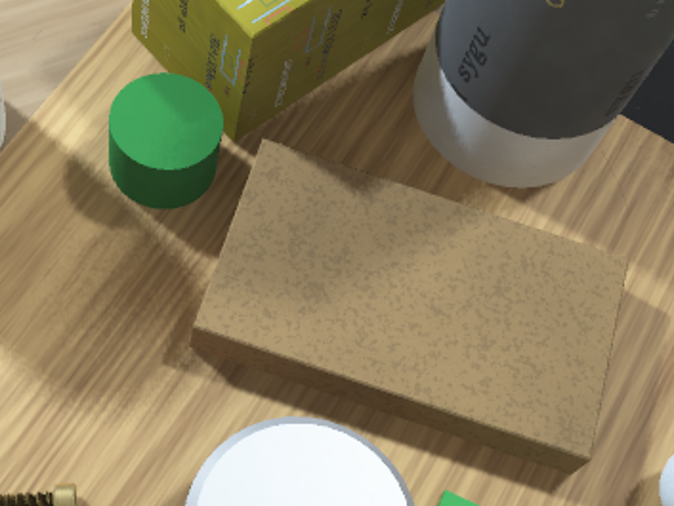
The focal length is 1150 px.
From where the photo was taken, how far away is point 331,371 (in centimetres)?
44.3

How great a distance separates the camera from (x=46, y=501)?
0.413m

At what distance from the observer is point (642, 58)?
0.448 meters

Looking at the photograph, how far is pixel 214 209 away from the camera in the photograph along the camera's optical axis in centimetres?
49.1

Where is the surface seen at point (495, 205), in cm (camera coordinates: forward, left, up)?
(51.7, -6.9, 2.1)

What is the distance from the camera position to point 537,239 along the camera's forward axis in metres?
0.486

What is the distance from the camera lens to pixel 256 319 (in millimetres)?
447

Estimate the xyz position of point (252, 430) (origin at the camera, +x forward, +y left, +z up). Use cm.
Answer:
(41.4, 3.0, -6.4)

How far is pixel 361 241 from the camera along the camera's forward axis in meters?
0.471

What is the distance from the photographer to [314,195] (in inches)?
18.78

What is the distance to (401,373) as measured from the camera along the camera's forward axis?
44.8cm

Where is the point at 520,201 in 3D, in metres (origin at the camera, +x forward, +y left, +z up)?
(0.520, -0.081, 0.022)
